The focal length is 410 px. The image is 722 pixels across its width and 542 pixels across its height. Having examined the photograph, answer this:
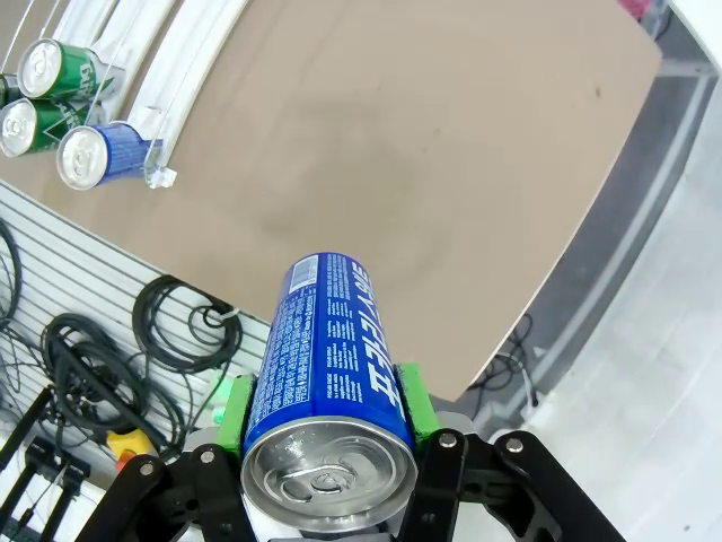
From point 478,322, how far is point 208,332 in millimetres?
412

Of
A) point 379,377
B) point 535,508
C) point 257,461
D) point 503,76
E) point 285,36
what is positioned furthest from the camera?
point 503,76

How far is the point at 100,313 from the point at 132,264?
116 mm

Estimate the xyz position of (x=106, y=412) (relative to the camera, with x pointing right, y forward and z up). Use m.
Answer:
(-0.484, 0.649, -0.251)

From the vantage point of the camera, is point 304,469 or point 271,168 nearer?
point 304,469

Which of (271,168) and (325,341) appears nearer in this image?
(325,341)

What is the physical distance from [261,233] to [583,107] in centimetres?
41.8

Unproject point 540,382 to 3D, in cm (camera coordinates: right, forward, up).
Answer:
(80.9, 170.2, -45.9)

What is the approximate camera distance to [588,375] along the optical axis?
4.920 ft

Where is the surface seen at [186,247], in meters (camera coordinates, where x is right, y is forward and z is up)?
(-0.198, 0.437, 0.037)

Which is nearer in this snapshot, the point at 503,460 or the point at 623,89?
the point at 503,460

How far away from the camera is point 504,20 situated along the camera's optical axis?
1.260 ft

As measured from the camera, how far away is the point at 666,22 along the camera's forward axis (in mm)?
1154

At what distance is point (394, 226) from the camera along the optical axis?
1.494 feet

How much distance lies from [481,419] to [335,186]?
1603 millimetres

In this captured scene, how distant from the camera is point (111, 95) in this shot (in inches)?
13.95

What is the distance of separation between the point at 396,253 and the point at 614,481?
4.216 feet

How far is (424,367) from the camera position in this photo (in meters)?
0.524

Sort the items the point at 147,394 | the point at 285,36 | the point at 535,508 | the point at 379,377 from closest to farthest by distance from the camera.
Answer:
the point at 535,508
the point at 379,377
the point at 285,36
the point at 147,394

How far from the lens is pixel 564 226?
0.478 metres

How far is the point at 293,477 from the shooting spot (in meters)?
0.103

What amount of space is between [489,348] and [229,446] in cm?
47.4

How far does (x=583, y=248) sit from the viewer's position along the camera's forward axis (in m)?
1.531
